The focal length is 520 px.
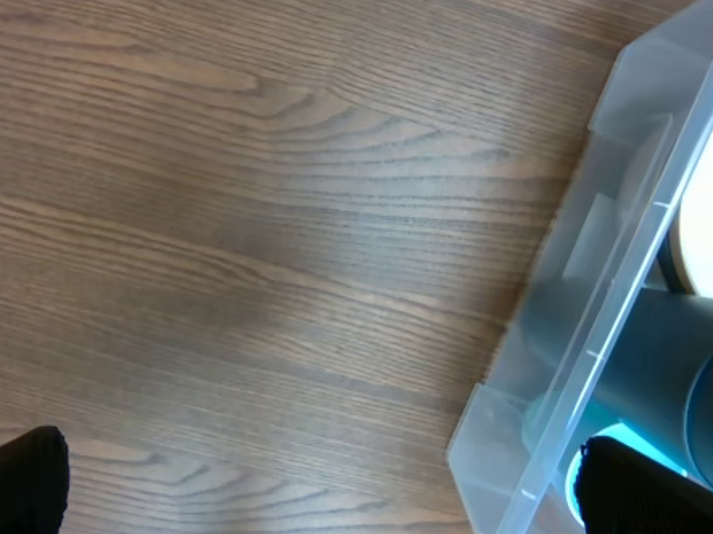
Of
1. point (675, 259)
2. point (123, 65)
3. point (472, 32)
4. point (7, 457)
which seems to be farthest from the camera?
point (472, 32)

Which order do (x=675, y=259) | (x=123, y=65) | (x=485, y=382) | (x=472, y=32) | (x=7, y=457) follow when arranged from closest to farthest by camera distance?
(x=7, y=457) < (x=675, y=259) < (x=123, y=65) < (x=472, y=32) < (x=485, y=382)

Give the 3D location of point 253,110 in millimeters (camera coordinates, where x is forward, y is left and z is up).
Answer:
(362, 72, 109)

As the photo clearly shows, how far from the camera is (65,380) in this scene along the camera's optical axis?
14.67 inches

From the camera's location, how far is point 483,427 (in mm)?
377

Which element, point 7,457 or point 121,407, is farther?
point 121,407

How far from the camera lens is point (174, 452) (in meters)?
0.389

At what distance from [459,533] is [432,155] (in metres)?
0.301

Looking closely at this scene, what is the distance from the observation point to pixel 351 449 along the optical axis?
404 mm

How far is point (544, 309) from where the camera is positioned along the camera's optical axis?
35.7cm

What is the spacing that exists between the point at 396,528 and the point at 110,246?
31.1 centimetres

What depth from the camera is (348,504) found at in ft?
1.347

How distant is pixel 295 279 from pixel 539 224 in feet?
0.610

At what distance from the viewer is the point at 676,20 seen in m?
0.333

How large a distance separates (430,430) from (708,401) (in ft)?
0.738

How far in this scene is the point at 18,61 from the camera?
340 mm

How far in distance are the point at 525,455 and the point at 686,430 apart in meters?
0.084

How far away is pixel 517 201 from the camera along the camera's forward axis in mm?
392

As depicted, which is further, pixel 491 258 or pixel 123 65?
pixel 491 258

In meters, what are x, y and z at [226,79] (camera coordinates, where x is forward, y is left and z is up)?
(0.357, 0.090, 0.130)

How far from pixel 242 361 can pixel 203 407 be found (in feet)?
0.154

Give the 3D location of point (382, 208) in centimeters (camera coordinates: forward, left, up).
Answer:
(38.1, -1.8, 4.2)
